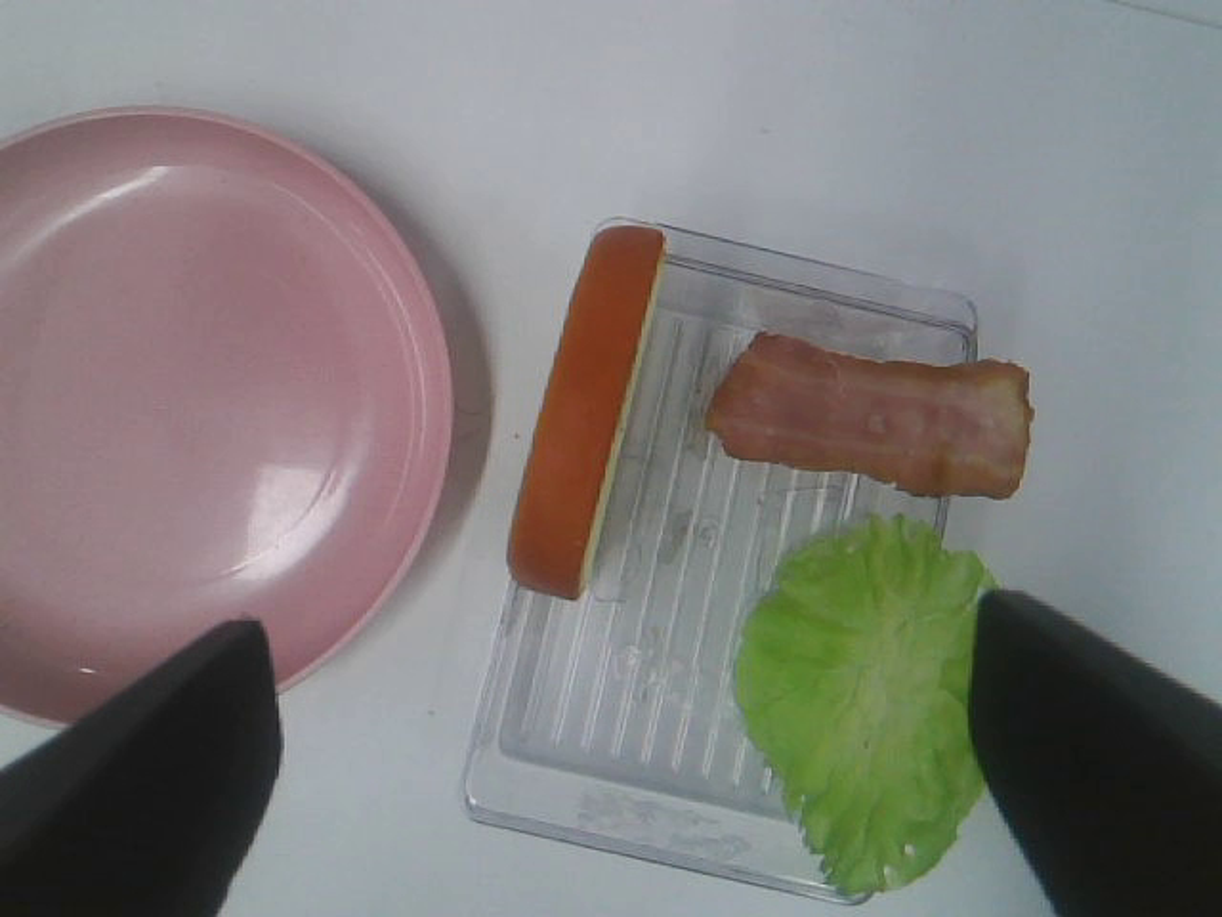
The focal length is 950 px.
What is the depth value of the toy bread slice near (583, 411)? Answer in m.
0.22m.
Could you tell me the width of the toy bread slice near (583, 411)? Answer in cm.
2cm.
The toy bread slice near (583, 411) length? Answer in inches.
4in.
